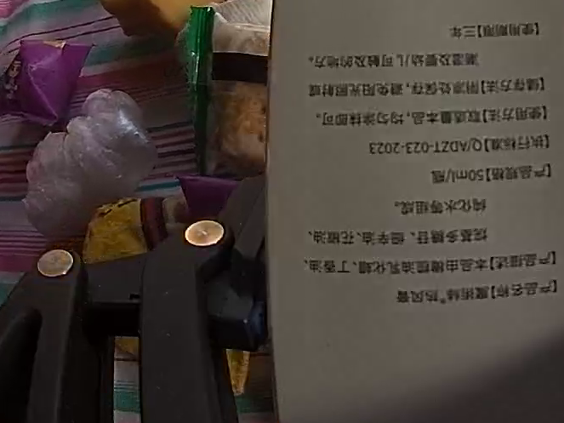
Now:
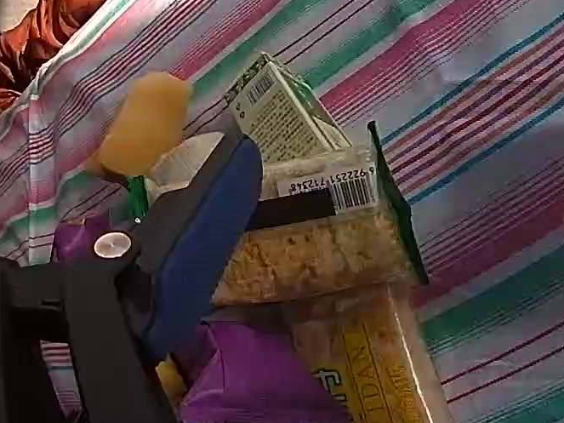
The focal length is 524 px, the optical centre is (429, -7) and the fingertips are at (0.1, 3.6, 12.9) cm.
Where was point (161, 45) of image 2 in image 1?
out of view
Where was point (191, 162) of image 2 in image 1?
[258, 15]
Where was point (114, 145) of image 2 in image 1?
out of view
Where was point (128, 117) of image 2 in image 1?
out of view
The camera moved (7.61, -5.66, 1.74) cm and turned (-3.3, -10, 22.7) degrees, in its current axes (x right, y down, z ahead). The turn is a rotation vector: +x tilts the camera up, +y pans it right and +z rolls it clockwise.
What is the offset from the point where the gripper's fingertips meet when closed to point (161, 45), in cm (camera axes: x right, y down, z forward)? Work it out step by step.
In image 1: out of view, so can't triangulate
Depth ≈ 32.3 cm
Right of the camera ≈ -18.3 cm
Down from the camera ≈ 3.5 cm
Offset = (right, down, depth) - fingertips = (-18.3, 3.5, 32.3) - (0.1, 3.6, 12.9) = (-18.4, -0.1, 19.4) cm
Would closing now pinch that exact spot? no
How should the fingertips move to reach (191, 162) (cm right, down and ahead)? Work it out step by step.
In image 1: (258, 15)
Lens distortion: too large to triangulate
Depth ≈ 20.4 cm
Right of the camera ≈ -10.4 cm
Down from the camera ≈ 7.4 cm
Offset = (right, down, depth) - fingertips = (-10.4, 7.4, 20.4) - (0.1, 3.6, 12.9) = (-10.5, 3.8, 7.5) cm
Would closing now pinch that exact spot? no
